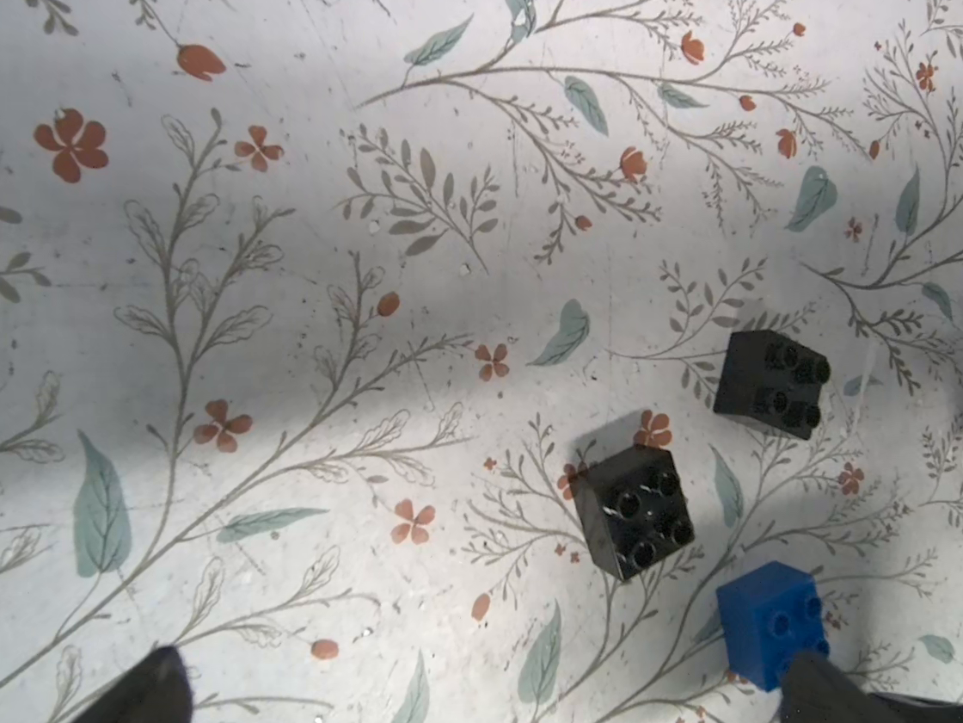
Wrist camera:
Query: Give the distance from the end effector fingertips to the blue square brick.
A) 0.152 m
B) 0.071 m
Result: A)
